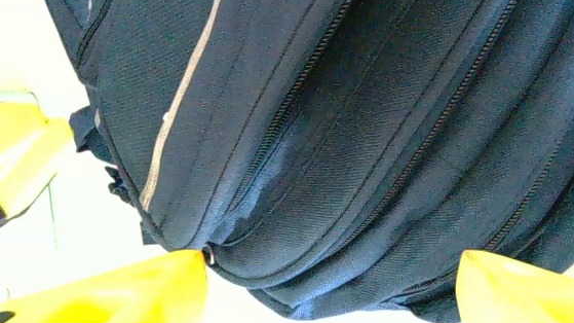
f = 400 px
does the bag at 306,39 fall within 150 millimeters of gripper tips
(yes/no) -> Yes.
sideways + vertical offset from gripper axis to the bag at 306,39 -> 9 millimeters to the left and 37 millimeters up.
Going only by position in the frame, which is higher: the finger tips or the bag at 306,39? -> The bag at 306,39.
